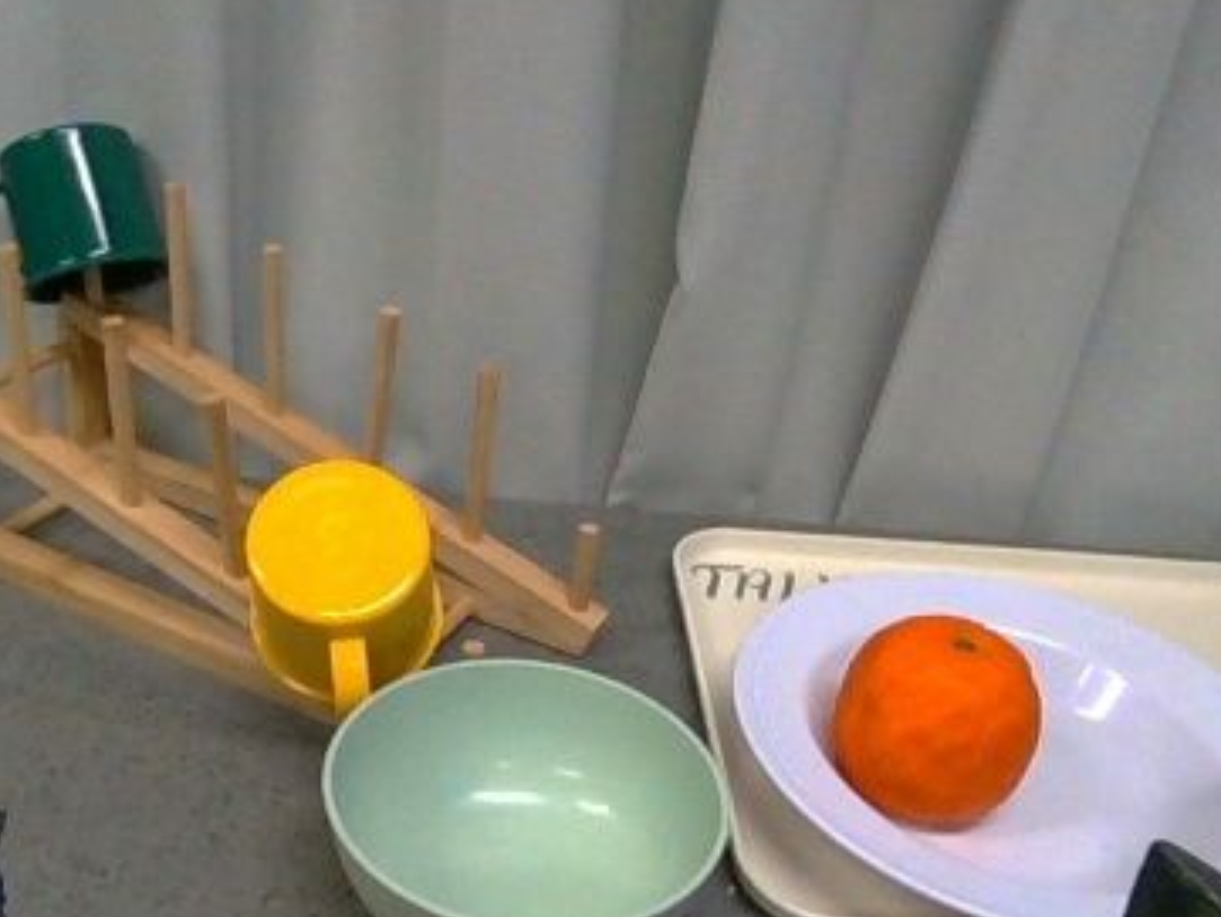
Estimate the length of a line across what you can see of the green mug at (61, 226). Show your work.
Real size ≈ 7.8 cm
Endpoints: (52, 128), (69, 296)
Apparent size = sqrt((69 - 52)^2 + (296 - 128)^2) = 169 px
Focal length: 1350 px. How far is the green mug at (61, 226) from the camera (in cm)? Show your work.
Depth = focal length * real size / apparent size = 1350 * 7.8 / 169 = 62.3 cm
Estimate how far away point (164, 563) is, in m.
0.57
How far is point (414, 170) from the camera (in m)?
0.66
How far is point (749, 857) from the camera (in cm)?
51.4
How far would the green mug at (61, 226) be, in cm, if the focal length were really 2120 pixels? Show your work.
Depth = focal length * real size / apparent size = 2120 * 7.8 / 169 = 97.8 cm
